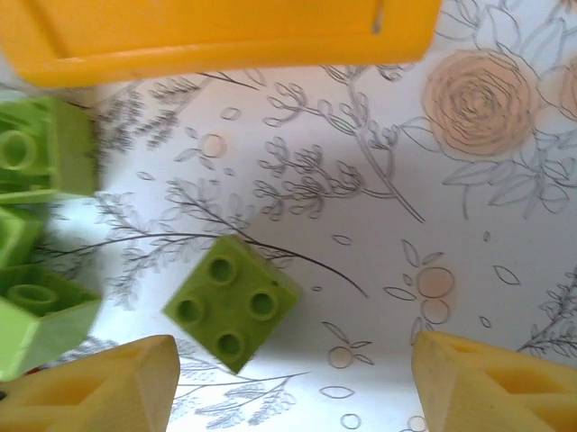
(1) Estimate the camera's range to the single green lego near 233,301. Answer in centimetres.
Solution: 10.7cm.
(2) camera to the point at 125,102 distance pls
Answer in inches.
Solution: 5.3in.
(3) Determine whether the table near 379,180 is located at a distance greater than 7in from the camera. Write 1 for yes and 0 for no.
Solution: 0
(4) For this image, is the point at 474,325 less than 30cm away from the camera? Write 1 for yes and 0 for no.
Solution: 1
